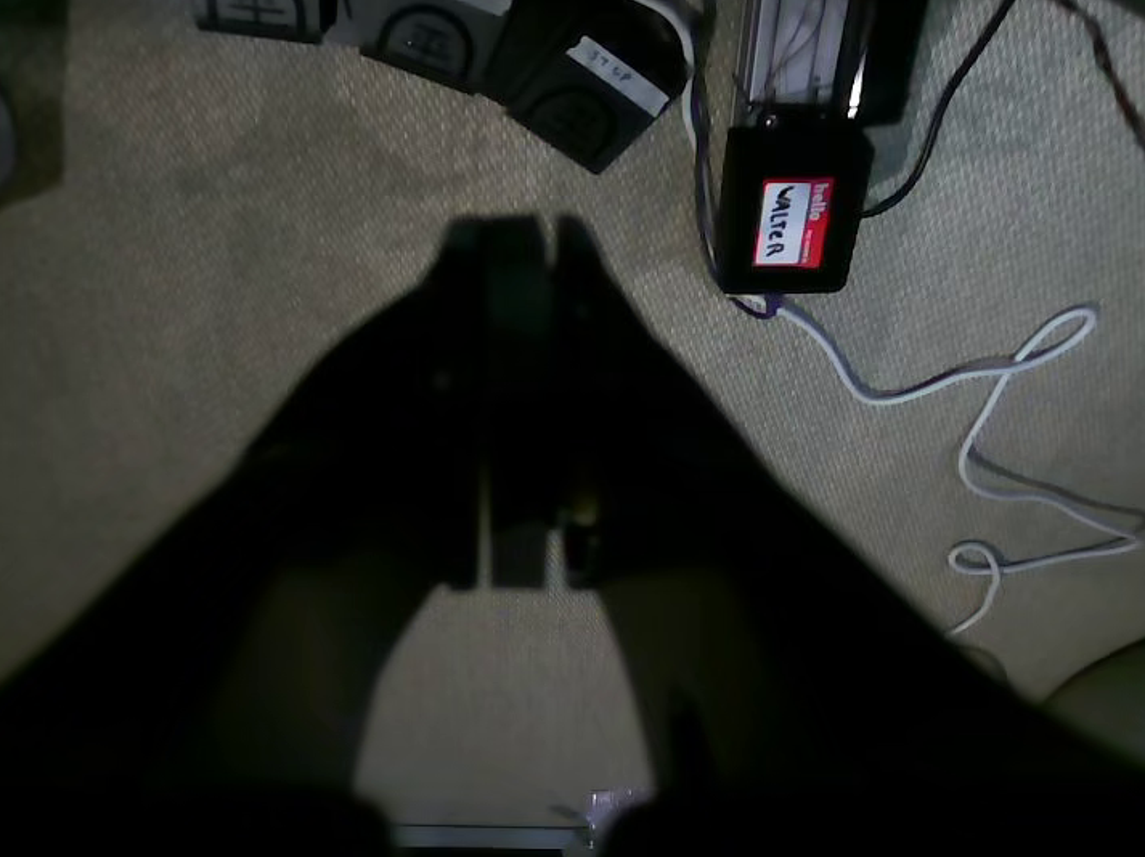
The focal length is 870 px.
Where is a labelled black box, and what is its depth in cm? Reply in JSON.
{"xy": [790, 217], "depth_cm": 64.2}
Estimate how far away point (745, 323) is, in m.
0.850
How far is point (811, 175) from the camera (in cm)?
62.1
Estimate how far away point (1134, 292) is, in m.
0.817
